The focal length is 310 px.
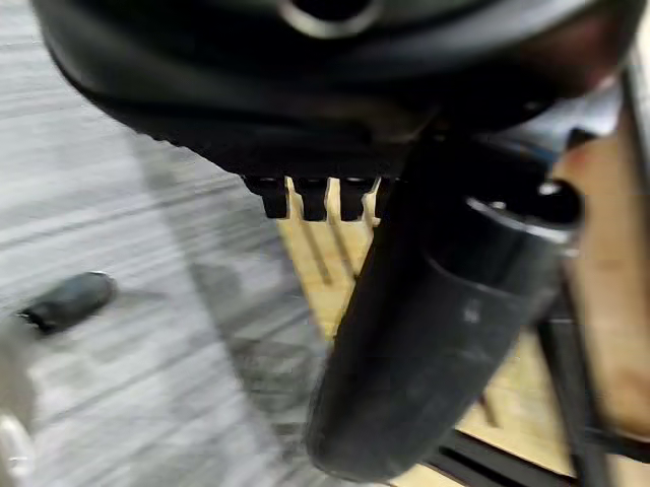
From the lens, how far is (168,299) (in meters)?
0.60

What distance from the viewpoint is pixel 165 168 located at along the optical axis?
622 millimetres

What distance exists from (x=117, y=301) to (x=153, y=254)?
0.343ft

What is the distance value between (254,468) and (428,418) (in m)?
0.73

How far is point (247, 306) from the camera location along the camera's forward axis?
0.67 metres

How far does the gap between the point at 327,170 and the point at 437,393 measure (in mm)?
62

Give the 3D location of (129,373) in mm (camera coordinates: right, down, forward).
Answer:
(-384, 220, 562)

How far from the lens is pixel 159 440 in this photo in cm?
57.3

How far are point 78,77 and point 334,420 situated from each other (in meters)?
0.09

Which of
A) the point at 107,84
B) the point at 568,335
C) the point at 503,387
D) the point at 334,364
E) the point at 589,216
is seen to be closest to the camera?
the point at 107,84

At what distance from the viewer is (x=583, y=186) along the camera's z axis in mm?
186

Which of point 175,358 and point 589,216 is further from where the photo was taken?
point 175,358

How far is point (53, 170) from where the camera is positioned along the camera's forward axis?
1.770ft

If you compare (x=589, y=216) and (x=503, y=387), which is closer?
(x=589, y=216)

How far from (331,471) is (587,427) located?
0.964 feet

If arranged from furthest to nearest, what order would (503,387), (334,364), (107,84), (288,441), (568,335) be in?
(288,441)
(503,387)
(568,335)
(334,364)
(107,84)

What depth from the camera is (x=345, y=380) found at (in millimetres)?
69

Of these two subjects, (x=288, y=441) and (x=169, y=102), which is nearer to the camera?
(x=169, y=102)

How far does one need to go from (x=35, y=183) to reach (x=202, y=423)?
0.53 metres

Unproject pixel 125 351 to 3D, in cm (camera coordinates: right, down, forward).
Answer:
(-39.2, 18.0, 56.3)

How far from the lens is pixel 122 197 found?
0.58 metres

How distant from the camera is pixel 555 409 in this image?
28.9 cm

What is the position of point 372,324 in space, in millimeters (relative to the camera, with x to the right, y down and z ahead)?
(6, 14, 61)
